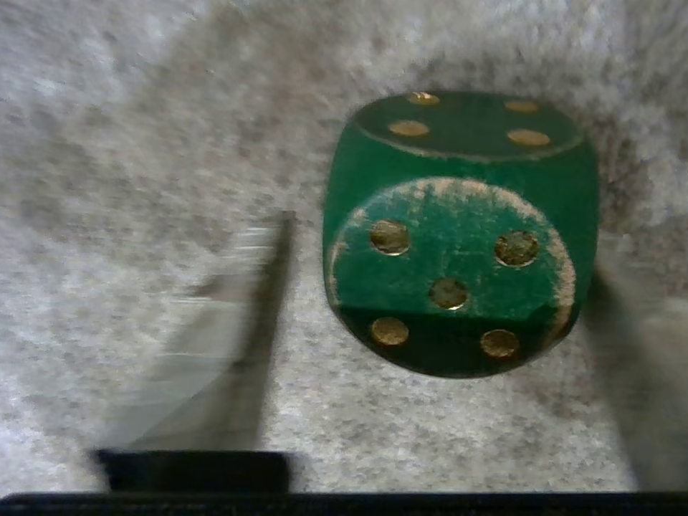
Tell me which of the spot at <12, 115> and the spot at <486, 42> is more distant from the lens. The spot at <12, 115>.
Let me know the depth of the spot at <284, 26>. 0.130 m.
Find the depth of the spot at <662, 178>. 0.122 m.
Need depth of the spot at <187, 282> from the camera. 0.185 m.
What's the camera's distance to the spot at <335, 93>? 0.135 m.
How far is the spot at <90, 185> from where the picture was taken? 0.173 m.
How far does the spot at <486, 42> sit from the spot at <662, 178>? 0.064 m.
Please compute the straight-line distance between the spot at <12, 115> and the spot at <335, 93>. 0.115 m.
